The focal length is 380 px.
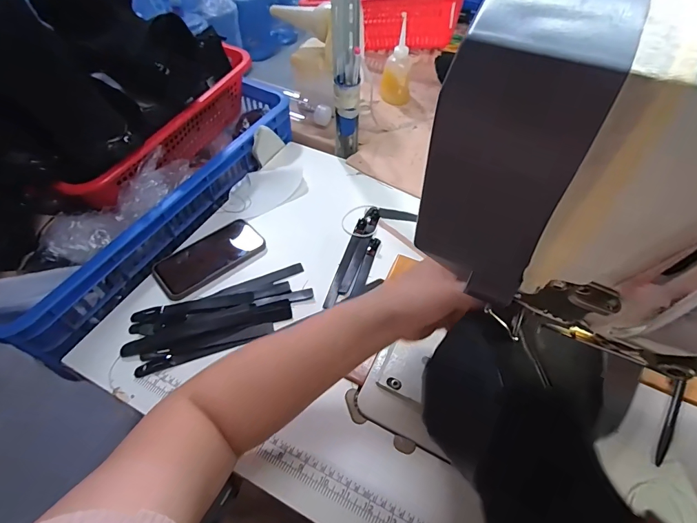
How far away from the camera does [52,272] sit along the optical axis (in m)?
0.49

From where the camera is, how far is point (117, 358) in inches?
18.79

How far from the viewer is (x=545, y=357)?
0.28 m

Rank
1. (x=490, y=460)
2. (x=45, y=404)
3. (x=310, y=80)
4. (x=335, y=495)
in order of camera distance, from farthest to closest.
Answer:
(x=45, y=404) > (x=310, y=80) > (x=335, y=495) > (x=490, y=460)

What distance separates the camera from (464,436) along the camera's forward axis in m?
0.28

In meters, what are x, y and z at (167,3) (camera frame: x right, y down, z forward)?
(-0.850, -1.212, 1.809)

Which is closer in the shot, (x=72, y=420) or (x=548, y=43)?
(x=548, y=43)

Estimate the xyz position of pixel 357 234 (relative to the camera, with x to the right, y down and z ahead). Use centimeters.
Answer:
(1.4, -4.4, 61.8)

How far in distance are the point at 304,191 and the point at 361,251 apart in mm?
164

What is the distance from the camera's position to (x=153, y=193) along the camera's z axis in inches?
22.47

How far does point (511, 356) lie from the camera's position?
11.10 inches

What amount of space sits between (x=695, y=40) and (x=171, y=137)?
663 millimetres

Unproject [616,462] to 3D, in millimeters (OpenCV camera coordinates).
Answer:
(279, 210, 401)

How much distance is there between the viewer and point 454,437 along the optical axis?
0.28 meters

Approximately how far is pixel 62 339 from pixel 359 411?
40.7 centimetres

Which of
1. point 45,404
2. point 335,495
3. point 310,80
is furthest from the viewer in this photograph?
point 45,404

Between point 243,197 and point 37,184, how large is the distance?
0.28 metres

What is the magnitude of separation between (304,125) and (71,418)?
110.7 centimetres

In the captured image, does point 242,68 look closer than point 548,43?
No

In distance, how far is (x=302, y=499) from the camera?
1.285ft

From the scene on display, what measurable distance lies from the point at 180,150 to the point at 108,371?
15.25 inches

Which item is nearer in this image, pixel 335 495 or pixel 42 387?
pixel 335 495

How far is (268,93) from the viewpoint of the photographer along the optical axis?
76.6cm
